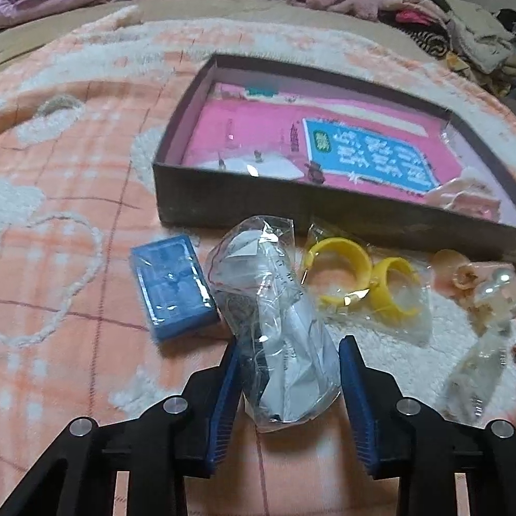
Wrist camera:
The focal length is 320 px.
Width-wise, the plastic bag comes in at 3.1 centimeters.
